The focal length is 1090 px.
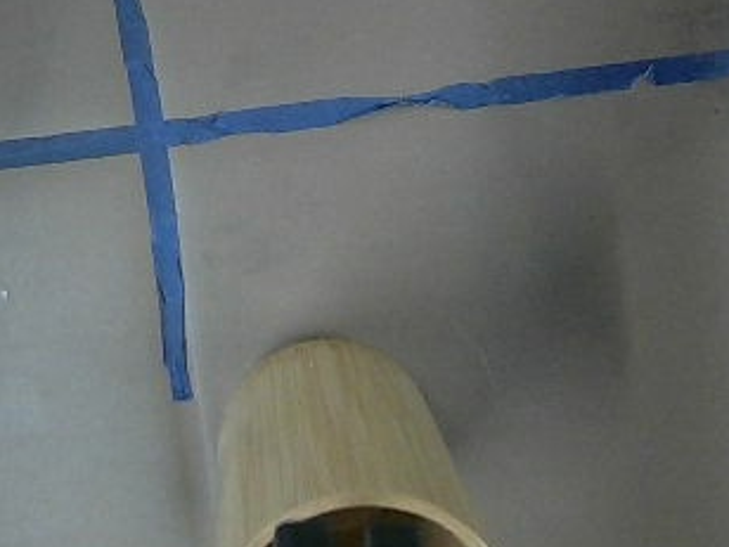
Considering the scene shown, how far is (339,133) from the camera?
388 millimetres

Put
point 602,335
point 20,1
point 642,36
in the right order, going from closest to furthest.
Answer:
point 20,1, point 642,36, point 602,335

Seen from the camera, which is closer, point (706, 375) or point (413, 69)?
point (413, 69)

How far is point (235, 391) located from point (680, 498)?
178 mm

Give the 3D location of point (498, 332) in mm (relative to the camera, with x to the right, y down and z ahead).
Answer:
(49, 22, 416)

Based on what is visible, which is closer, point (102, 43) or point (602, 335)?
point (102, 43)

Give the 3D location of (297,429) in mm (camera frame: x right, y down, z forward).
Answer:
(-21, 47, 333)

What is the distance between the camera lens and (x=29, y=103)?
372mm

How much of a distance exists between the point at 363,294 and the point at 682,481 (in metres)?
0.15

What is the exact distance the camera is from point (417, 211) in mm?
399

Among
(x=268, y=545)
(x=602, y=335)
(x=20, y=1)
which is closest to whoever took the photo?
(x=268, y=545)

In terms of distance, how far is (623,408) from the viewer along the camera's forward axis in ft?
1.41

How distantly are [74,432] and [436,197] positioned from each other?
161 mm

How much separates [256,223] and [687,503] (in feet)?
0.66

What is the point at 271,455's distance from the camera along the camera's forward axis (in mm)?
327

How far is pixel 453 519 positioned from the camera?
0.967ft

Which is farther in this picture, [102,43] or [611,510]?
[611,510]

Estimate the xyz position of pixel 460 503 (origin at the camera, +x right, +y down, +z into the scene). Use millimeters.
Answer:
(26, 64, 313)

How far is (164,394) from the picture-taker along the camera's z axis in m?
0.41

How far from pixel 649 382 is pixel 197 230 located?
180 millimetres

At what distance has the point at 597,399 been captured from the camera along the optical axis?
1.403ft

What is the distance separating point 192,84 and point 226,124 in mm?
18

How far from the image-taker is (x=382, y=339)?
41.2 centimetres
